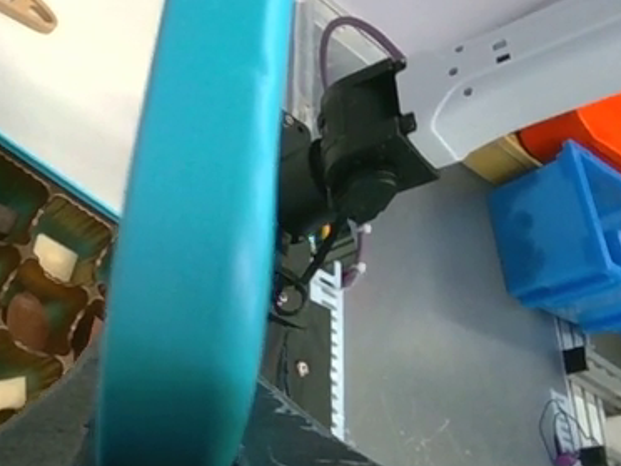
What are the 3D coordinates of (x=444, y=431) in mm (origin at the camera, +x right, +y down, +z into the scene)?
(112, 172, 658)

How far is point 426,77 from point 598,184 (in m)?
0.434

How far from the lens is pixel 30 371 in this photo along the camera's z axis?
1.162 feet

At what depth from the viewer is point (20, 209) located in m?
0.378

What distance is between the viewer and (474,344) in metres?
0.751

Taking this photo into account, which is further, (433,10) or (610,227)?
(610,227)

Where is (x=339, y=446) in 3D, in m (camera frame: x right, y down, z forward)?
(0.003, 0.023, 0.081)

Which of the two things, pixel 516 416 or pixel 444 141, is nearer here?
pixel 444 141

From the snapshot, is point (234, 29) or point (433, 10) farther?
point (433, 10)

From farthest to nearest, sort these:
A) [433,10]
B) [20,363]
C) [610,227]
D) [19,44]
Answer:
[610,227], [433,10], [19,44], [20,363]

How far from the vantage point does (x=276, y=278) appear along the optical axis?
1.798 ft

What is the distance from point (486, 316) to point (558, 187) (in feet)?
0.507

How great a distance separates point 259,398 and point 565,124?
0.782m

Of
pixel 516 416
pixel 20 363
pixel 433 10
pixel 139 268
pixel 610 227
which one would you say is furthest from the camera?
pixel 610 227

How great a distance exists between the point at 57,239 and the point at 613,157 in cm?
65.0

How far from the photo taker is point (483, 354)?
754mm

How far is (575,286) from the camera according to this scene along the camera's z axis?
0.785m

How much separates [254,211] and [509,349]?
0.772 meters

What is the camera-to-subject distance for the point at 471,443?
683mm

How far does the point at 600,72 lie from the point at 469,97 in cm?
6.9

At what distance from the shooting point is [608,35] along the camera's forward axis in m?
0.431

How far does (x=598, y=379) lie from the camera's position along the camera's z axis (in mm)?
872

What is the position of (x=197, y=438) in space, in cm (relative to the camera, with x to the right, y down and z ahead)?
(-1.0, 1.7, 6.0)
